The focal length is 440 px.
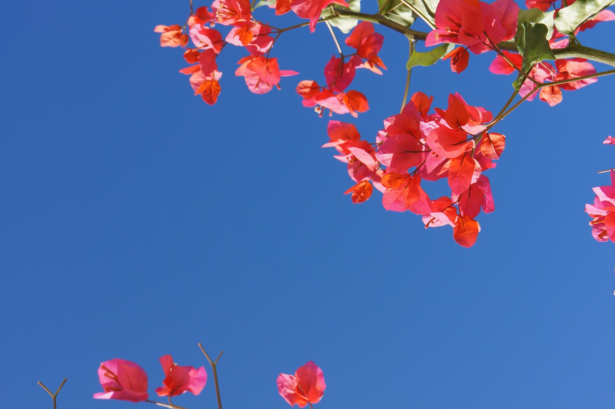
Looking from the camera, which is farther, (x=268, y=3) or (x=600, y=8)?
(x=268, y=3)

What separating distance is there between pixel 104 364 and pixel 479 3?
55 centimetres

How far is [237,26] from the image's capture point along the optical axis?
0.71m

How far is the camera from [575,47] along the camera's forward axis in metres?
0.48

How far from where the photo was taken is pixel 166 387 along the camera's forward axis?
1.64ft

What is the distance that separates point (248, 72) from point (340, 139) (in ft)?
0.64

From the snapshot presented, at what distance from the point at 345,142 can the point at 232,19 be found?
0.27m

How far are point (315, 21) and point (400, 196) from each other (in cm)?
25

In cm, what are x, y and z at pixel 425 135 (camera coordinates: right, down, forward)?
(14, -8, 51)

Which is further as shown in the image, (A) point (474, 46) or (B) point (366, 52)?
(B) point (366, 52)

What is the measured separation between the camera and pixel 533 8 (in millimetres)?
573

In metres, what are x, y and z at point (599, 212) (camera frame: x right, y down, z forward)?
(0.45, 0.01, 0.68)

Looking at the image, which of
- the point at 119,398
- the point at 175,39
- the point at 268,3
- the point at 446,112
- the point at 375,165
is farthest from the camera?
the point at 175,39

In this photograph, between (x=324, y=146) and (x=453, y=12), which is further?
(x=324, y=146)

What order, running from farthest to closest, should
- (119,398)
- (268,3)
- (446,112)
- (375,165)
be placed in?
(268,3) → (375,165) → (446,112) → (119,398)

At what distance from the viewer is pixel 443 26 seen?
0.50 metres

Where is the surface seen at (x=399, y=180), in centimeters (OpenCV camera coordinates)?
(12, -3, 57)

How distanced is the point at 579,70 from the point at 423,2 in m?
0.33

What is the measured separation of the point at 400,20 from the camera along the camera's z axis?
0.70m

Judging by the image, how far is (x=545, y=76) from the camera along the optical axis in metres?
0.72

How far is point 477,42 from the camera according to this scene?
49cm

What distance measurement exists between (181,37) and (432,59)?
672 mm

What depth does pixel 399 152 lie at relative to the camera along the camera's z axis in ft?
1.73
